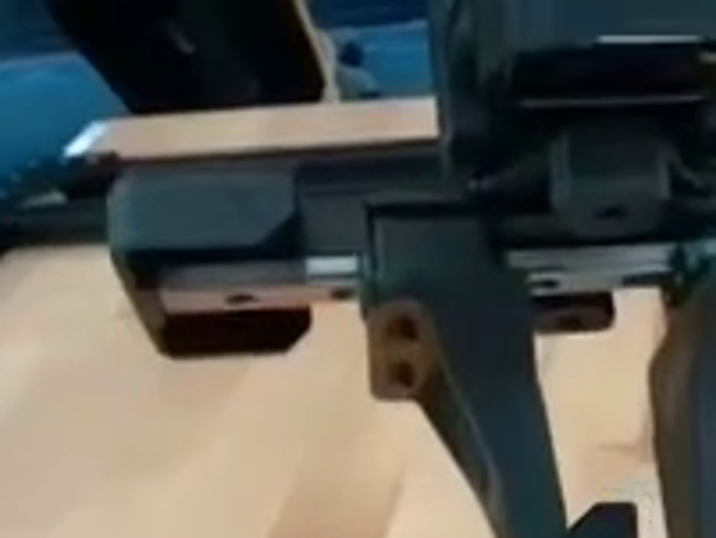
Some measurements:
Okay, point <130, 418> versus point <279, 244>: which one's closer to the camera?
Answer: point <279, 244>
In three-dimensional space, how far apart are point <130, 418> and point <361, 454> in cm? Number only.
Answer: 12.1
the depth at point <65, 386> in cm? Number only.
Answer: 59.6
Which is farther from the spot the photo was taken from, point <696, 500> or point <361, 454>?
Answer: point <361, 454>
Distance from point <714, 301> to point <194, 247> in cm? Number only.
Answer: 9.9
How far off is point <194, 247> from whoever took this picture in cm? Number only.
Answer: 21.6
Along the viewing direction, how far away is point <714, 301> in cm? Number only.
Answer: 22.2
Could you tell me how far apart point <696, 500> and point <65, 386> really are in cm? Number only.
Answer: 43.0
